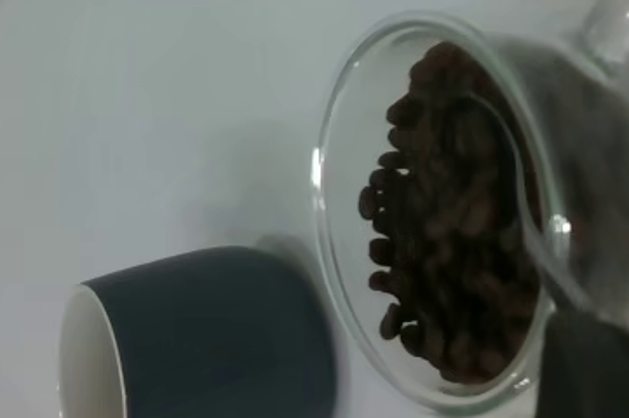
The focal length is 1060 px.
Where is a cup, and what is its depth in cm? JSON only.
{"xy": [199, 366], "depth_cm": 38.0}
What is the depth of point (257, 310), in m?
0.399
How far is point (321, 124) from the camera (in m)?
0.414
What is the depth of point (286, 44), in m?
0.435
